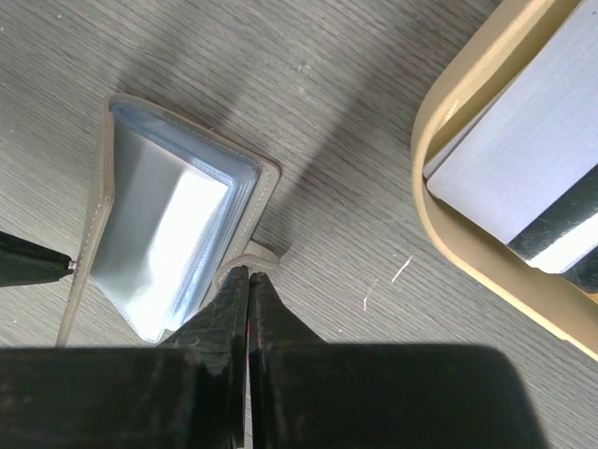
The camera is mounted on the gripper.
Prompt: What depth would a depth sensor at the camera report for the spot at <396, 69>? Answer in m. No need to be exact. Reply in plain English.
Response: The spot at <396, 69> sits about 0.15 meters away.

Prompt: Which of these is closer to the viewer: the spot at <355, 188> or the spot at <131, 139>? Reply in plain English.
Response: The spot at <131, 139>, by the look of it.

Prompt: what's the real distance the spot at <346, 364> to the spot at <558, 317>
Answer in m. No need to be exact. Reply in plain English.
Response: The distance is about 0.13 meters.

